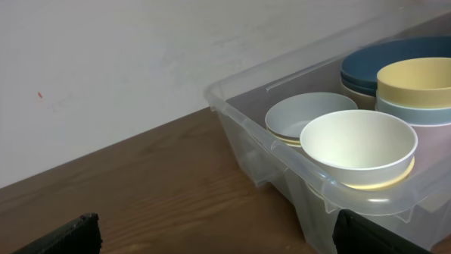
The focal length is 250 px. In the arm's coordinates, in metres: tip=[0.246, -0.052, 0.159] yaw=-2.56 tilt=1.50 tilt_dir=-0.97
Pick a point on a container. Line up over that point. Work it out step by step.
Container: at (271, 144)
Spot straight below the gripper: below the picture
Offset right in the picture: about 0.039 m
Offset up in the picture: about 0.101 m
Picture right, in the arm's axes = (cos(yaw), sin(yaw)) = (cos(-2.56), sin(-2.56)) = (-0.836, -0.549)
Picture up, in the arm's axes = (-sin(yaw), cos(yaw)) = (0.549, -0.836)
Move = offset right * picture right + offset up * picture up = 0.039 * (-0.836, -0.549) + 0.101 * (0.549, -0.836) = (0.023, -0.106) m
New position = tip + move = (0.246, -0.052) + (0.023, -0.106) = (0.269, -0.158) m
Distance to move = sqrt(0.023^2 + (-0.106)^2) = 0.108 m
Lined up before the move (within 0.02 m)? 0.108 >= 0.02, so no
